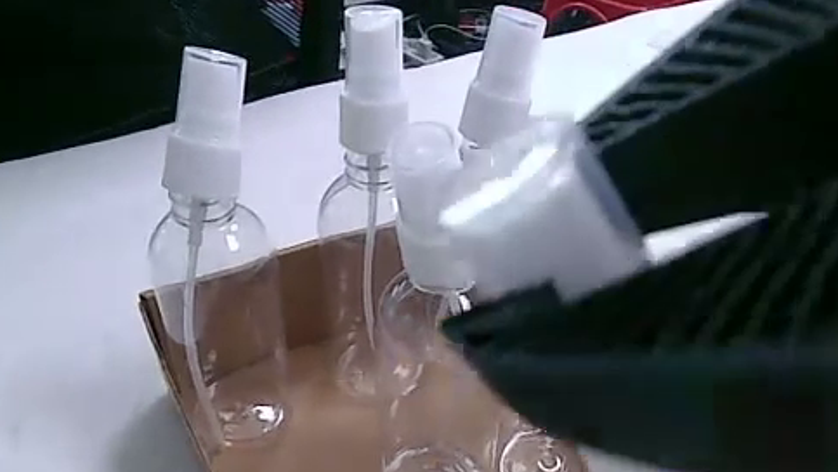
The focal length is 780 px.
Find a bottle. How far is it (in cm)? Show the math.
Pixel: (214, 261)
Edges: (150, 256), (268, 237)
Span in the image = sqrt((268 - 150)^2 + (256 - 237)^2) = 120 px
Actual span ≈ 4.0 cm
Depth = focal length * actual span / span in the image = 780 * 4.0 / 120 = 26.0 cm
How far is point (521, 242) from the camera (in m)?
0.094
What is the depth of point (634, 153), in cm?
10.5
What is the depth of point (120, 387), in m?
0.351
